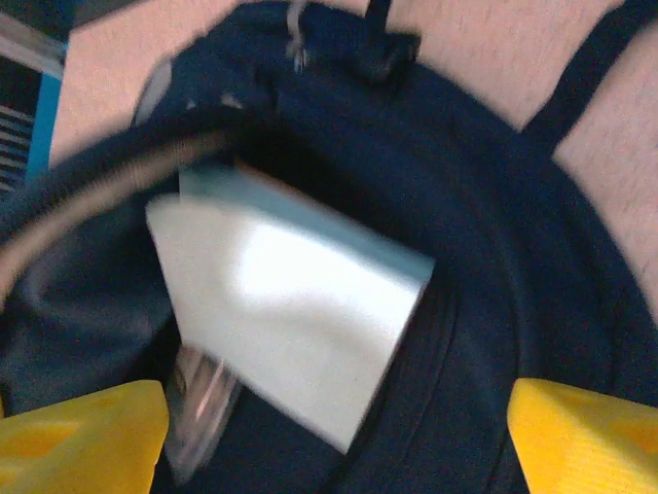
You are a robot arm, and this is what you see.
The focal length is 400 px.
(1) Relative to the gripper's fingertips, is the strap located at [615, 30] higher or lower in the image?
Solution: higher
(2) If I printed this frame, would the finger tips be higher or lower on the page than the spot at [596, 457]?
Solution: higher
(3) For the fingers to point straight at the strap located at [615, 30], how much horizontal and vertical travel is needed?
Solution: right 15.4 cm, then up 8.4 cm
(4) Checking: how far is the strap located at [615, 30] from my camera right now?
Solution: approx. 21.9 cm
